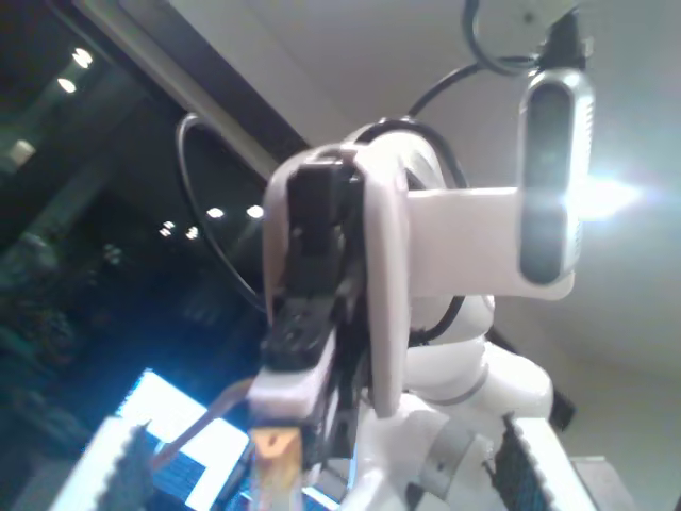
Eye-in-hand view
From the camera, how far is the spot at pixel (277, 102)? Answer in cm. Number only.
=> 237.9
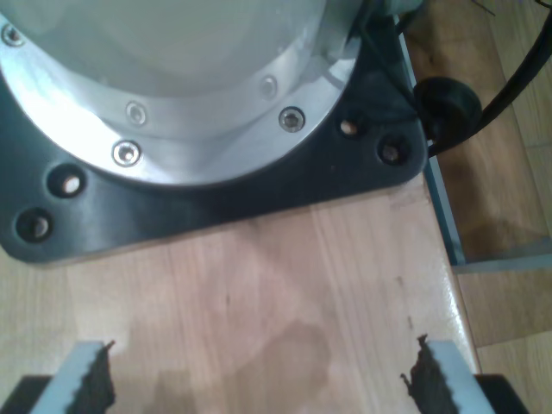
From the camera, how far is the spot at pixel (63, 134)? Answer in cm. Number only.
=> 16.4
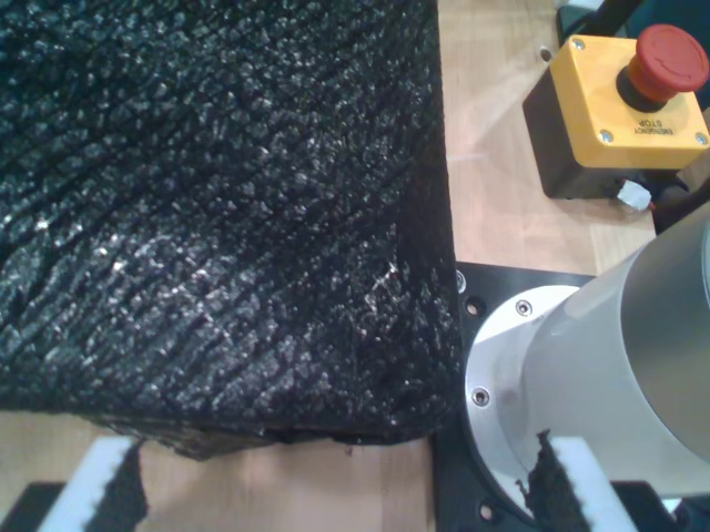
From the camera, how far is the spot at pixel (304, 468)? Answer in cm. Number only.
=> 30.4
